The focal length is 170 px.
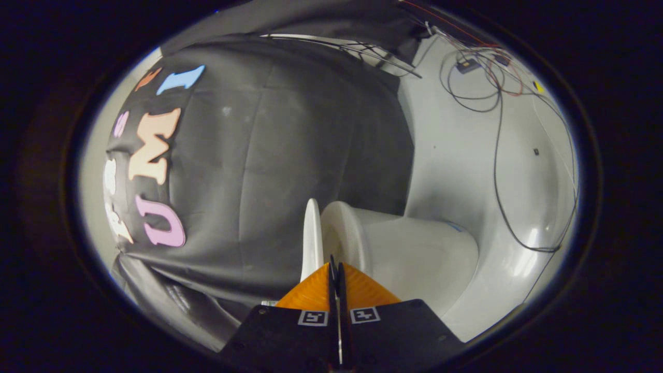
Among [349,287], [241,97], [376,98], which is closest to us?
[349,287]

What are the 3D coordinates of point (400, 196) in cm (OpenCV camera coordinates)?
(22.0, 2.5, 54.3)

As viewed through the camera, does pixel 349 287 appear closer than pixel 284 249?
Yes

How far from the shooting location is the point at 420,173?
18.68 inches

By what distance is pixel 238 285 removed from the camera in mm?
517

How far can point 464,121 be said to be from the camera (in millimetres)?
295

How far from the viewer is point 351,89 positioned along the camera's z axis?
0.45 m

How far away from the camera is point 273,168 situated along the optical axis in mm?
455

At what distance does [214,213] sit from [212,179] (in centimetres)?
13.6

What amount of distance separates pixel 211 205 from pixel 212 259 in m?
0.30

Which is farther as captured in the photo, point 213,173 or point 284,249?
point 284,249

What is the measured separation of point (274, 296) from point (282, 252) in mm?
274

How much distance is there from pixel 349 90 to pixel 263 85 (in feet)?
0.91

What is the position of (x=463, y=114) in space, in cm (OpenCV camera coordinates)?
(33.5, -22.9, 29.2)

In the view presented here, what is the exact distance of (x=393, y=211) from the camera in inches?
21.62

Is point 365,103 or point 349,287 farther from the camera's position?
point 365,103

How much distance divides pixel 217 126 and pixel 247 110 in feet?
0.39

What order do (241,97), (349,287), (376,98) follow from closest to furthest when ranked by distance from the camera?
(349,287) < (241,97) < (376,98)

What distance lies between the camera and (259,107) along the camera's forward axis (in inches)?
15.75

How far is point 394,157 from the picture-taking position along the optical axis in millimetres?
513

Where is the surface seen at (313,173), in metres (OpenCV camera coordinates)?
(-0.067, -0.054, 0.478)

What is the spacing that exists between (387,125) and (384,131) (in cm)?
3.0

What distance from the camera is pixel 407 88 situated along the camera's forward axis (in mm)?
513
